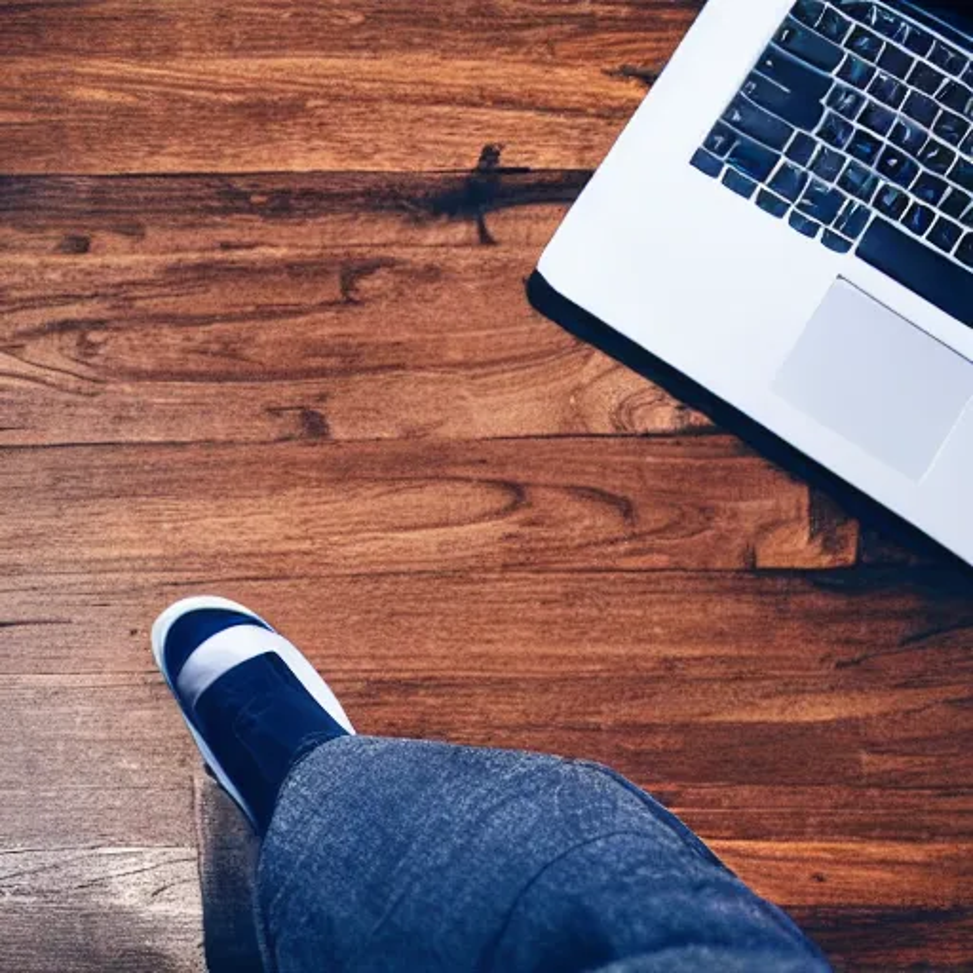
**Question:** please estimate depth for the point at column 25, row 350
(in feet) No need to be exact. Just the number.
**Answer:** 4

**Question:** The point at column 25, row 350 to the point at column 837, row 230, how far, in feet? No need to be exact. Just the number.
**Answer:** 2

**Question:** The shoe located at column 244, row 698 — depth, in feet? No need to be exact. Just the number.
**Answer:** 4

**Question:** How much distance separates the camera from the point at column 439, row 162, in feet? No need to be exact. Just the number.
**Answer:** 4

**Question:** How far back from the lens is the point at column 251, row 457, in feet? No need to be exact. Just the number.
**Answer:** 4

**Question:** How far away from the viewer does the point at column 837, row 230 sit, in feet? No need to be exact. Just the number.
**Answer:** 4

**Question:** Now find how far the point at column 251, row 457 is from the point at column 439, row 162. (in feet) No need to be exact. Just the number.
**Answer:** 1

